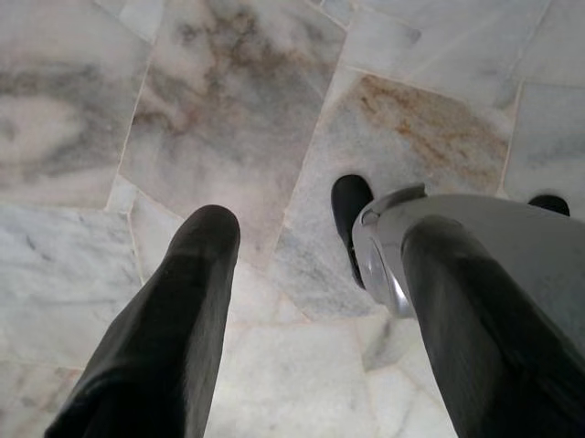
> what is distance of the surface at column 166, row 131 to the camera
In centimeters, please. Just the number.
64.7
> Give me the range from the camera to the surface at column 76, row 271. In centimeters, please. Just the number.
69.2
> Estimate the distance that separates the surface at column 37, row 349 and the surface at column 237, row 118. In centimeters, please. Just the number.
59.1
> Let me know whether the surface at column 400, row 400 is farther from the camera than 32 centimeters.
yep
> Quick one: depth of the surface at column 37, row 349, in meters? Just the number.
0.719
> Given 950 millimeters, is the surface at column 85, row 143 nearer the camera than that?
yep
